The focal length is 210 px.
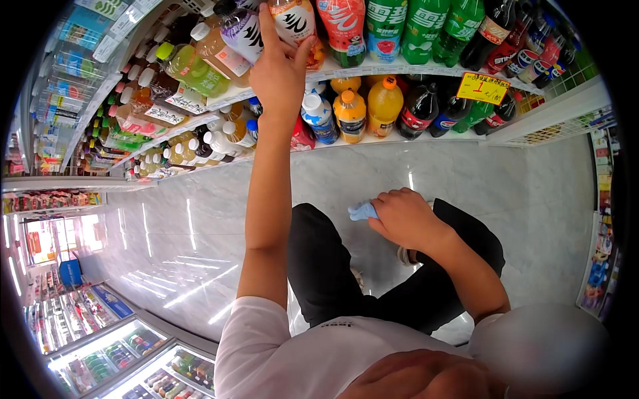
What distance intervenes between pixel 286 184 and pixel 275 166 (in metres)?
0.043

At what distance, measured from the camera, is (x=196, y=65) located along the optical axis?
0.256 meters

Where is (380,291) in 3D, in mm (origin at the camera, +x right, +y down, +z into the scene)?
(288, 389, 791)

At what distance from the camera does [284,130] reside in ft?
0.906

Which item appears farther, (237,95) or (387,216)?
(237,95)

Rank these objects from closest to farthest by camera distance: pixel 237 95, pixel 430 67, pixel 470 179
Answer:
pixel 430 67 → pixel 237 95 → pixel 470 179

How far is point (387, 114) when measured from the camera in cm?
49.3

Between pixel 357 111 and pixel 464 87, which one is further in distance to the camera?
pixel 357 111

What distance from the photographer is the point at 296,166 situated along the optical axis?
867 millimetres

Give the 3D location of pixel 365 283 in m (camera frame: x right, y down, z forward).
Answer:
(0.219, 0.350, 0.808)

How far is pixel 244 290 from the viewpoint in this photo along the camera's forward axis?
0.282 metres

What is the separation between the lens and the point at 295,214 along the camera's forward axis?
1.818 feet

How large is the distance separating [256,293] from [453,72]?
1.758 feet

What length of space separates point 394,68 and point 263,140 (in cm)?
27.4

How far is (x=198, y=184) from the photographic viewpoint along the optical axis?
973mm

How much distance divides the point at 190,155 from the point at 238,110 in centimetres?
26.9

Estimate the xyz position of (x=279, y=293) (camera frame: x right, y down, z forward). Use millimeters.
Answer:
(-54, 144, 296)

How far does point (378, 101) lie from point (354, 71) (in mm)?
153

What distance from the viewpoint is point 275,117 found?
265 mm

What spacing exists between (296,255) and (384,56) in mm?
491

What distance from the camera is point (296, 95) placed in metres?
0.254

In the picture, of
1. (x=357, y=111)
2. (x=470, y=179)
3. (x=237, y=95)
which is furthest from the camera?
(x=470, y=179)
